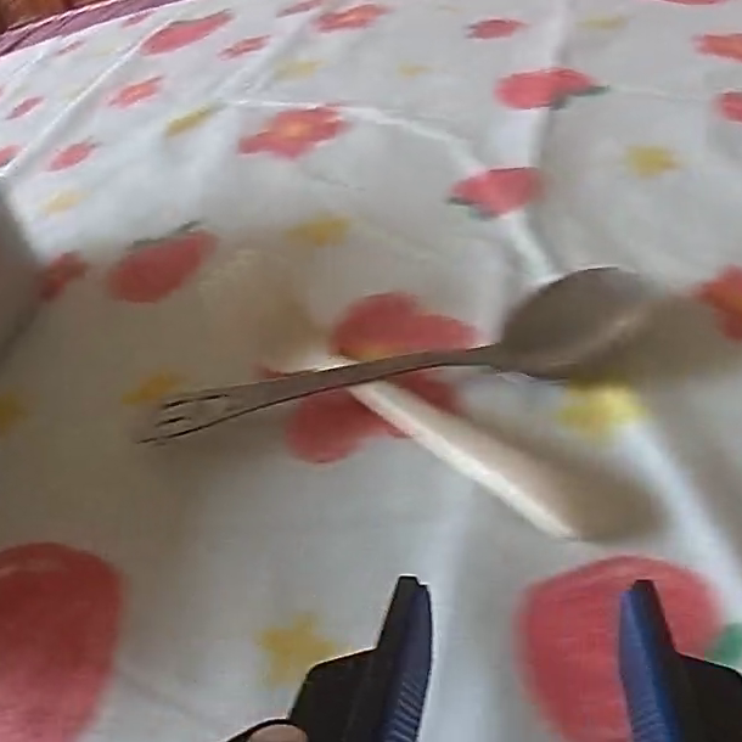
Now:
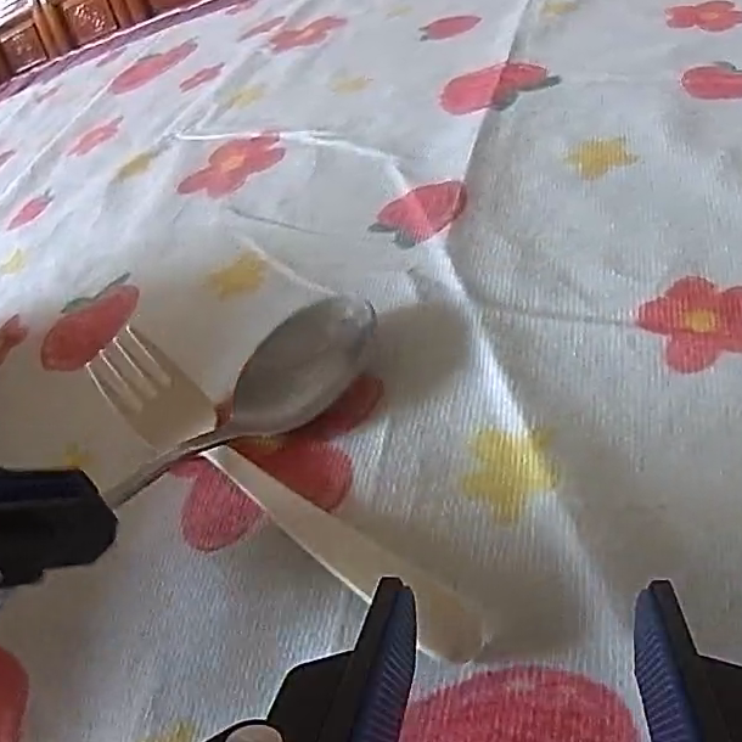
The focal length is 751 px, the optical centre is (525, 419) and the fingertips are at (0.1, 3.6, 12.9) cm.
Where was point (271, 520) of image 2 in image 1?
[389, 432]
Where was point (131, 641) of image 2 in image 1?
[241, 542]
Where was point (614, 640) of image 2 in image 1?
[703, 535]
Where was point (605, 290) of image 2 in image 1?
[665, 270]
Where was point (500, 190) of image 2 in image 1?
[565, 180]
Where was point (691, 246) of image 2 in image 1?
[735, 241]
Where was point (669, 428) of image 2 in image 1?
[727, 382]
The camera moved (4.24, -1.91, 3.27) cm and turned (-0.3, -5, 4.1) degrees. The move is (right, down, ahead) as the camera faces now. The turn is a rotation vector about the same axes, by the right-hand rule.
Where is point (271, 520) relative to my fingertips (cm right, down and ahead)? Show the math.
Match in image 1: (389, 432)
Lens distortion: small
With the camera's turn undone = (389, 432) rotated by (0.3, 5, -4.1) degrees = (457, 435)
Shift in x = 457 - 271 = 186 px
Pixels from centre = 457 - 525 = -68 px
Depth = (focal length · move right - pixels from centre · move ahead) / shift = (751 · 4.24 - (-68) · 3.27) / 186 = (3184.24 - (-222.36)) / 186 = 3406.6 / 186 = 18.3 cm
Right of the camera ≈ -6.5 cm
Down from the camera ≈ 2.6 cm
From the fingertips = (right, down, depth) - fingertips = (-6.5, 2.6, 18.3) - (0.1, 3.6, 12.9) = (-6.6, -1.0, 5.4) cm
Between the fingers? no
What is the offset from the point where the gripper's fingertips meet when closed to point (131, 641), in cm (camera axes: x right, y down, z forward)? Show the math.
Match in image 1: (241, 542)
Lens distortion: too large to triangulate
Depth ≈ 16.4 cm
Right of the camera ≈ -9.9 cm
Down from the camera ≈ 5.6 cm
From the fingertips = (right, down, depth) - fingertips = (-9.9, 5.6, 16.4) - (0.1, 3.6, 12.9) = (-10.0, 2.0, 3.5) cm
Between the fingers? no
